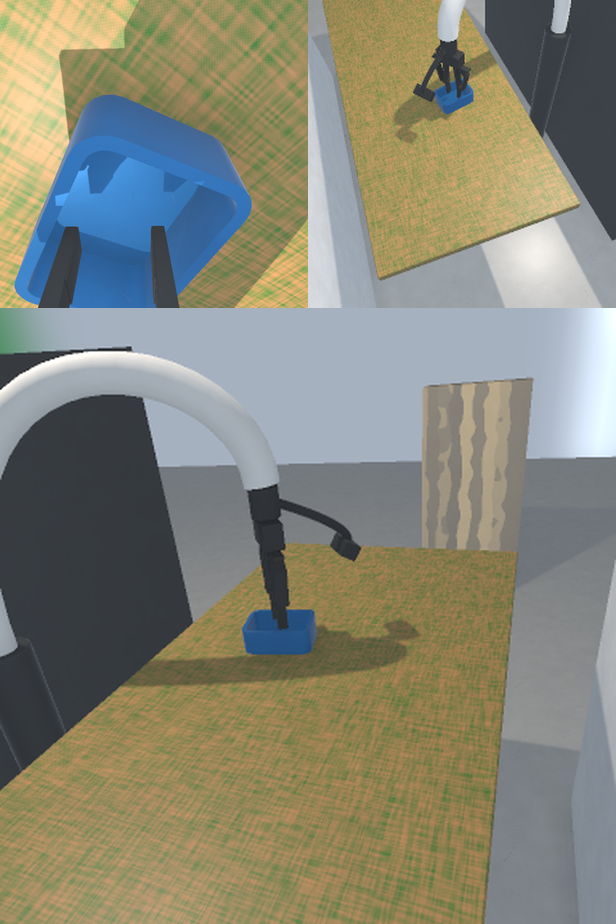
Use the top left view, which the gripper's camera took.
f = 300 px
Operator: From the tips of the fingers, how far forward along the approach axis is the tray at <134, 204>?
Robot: 0.029 m
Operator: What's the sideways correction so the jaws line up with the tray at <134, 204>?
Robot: right by 0.008 m
